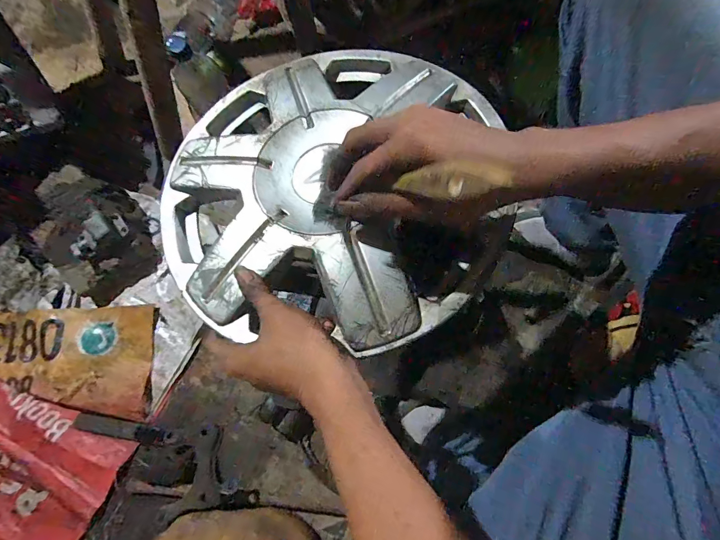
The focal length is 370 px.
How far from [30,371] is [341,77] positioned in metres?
0.827

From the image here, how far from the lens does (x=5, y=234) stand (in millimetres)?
781

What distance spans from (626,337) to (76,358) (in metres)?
0.964

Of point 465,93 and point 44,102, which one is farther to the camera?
point 44,102

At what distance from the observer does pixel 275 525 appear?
647mm

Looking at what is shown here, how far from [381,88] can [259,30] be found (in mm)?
814

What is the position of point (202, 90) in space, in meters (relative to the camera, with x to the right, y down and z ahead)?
(-0.280, -0.318, 0.658)

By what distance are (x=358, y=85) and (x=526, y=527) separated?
1.631 feet

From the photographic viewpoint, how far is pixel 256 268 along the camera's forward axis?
33.3 cm

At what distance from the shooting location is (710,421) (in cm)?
34.3

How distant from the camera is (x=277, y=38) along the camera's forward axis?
1024mm

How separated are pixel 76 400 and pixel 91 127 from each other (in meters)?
0.563

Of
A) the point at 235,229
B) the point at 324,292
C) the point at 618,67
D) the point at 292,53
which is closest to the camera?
the point at 324,292

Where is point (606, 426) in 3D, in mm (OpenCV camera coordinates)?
(250, 158, 376)

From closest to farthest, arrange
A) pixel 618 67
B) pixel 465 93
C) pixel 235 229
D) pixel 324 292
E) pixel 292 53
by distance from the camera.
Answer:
1. pixel 324 292
2. pixel 235 229
3. pixel 465 93
4. pixel 618 67
5. pixel 292 53

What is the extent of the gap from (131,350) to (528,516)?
2.448 feet

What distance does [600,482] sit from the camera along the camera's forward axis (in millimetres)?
354

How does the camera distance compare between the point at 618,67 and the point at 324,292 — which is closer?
the point at 324,292

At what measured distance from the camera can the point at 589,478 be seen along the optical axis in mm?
357

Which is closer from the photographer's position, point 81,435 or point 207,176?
point 207,176

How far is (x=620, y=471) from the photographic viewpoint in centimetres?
35.4

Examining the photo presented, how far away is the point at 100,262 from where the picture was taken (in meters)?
0.756

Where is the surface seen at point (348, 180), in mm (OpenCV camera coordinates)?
(-8, -68, 281)
